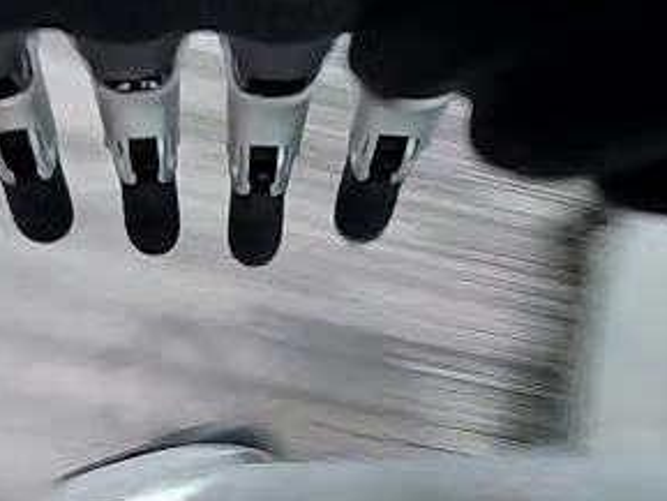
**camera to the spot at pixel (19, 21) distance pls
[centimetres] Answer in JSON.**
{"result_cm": 8.5}

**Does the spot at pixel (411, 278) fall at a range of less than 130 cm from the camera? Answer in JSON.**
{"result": true}

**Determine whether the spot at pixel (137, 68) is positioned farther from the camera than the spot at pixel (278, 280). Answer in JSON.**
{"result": false}

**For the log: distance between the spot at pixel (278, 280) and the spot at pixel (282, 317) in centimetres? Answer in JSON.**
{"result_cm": 3.4}

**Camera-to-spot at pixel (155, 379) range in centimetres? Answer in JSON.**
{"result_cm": 57.2}

